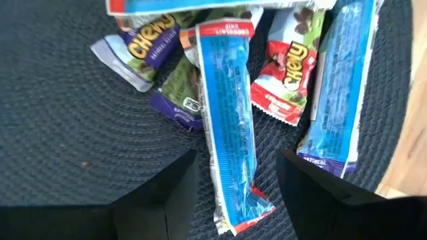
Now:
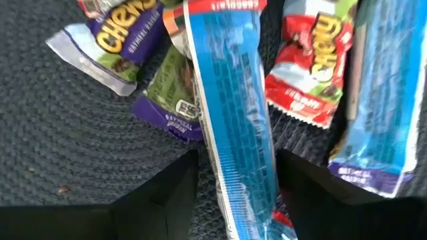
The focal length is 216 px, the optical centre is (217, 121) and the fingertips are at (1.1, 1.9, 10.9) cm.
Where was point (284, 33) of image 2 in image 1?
[267, 53]
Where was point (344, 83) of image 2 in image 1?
[309, 93]
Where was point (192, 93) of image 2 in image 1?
[197, 92]
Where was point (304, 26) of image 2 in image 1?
[281, 49]
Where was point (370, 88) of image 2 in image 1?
[326, 98]
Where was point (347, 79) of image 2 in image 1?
[312, 90]
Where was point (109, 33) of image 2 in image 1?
[138, 44]
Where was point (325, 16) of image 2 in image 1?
[297, 44]
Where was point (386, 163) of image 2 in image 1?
[336, 153]
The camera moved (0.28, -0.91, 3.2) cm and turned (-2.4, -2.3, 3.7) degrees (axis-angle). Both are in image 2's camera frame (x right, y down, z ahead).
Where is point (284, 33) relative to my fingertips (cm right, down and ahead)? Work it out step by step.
Same point in image 1: (267, 53)
Lens distortion: small
Without the rotation = (267, 53) rotated by (2.4, 2.3, -3.7) degrees = (272, 39)
Disparity in x = 272 - 284 = -12 px
Pixels from centre = 272 - 217 = 55 px
Depth = (focal length * move right - pixels from centre * move ahead) / disparity = (216 * 0.28 - 55 * 3.2) / (-12) = (60.48 - 176) / (-12) = -115.52 / (-12) = 9.6 cm
Right of the camera = (x - centre x) * depth / focal length = (284 - 217) * 9.6 / 216 = 3.0 cm
Down from the camera = (y - centre y) * depth / focal length = (33 - 121) * 9.6 / 216 = -3.9 cm
From the fingertips = (right, down, depth) - fingertips = (3.0, -3.9, 9.6) - (1.1, 1.9, 10.9) = (1.9, -5.8, -1.3) cm
Would the fingertips close on that exact spot? no
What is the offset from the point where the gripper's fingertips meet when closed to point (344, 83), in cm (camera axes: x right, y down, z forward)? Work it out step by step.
Same point in image 1: (309, 93)
Lens distortion: small
Without the rotation = (309, 93) rotated by (2.4, 2.3, -3.7) degrees = (318, 77)
Disparity in x = 318 - 344 = -26 px
Pixels from centre = 318 - 217 = 101 px
Depth = (focal length * move right - pixels from centre * move ahead) / disparity = (216 * 0.28 - 101 * 3.2) / (-26) = (60.48 - 323.2) / (-26) = -262.72 / (-26) = 10.1 cm
Right of the camera = (x - centre x) * depth / focal length = (344 - 217) * 10.1 / 216 = 5.9 cm
Down from the camera = (y - centre y) * depth / focal length = (83 - 121) * 10.1 / 216 = -1.8 cm
From the fingertips = (right, down, depth) - fingertips = (5.9, -1.8, 10.1) - (1.1, 1.9, 10.9) = (4.8, -3.7, -0.8) cm
Would the fingertips close on that exact spot? no
